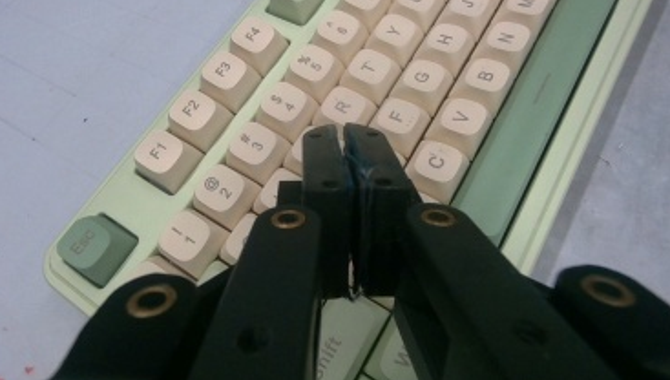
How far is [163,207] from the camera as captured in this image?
136mm

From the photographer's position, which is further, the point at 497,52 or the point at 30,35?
the point at 30,35

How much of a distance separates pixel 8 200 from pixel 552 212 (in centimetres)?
23.1

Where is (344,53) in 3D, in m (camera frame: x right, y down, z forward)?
(0.003, -0.051, 0.148)

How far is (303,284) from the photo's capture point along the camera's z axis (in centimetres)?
6.1

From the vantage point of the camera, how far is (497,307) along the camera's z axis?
0.188 ft

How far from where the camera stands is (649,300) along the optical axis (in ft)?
0.203

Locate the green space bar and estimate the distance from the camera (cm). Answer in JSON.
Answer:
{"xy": [548, 90], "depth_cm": 13.4}

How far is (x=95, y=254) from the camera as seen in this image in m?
0.122

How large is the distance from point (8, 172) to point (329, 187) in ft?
0.630

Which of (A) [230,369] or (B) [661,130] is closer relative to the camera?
(A) [230,369]

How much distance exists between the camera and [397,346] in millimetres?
108

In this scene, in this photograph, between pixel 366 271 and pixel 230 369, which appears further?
pixel 366 271

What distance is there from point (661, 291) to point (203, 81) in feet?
0.560

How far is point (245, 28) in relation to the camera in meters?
0.151

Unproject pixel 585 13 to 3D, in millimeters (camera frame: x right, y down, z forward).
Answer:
(91, -64, 145)

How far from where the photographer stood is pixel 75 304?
127mm

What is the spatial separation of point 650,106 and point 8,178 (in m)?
0.286
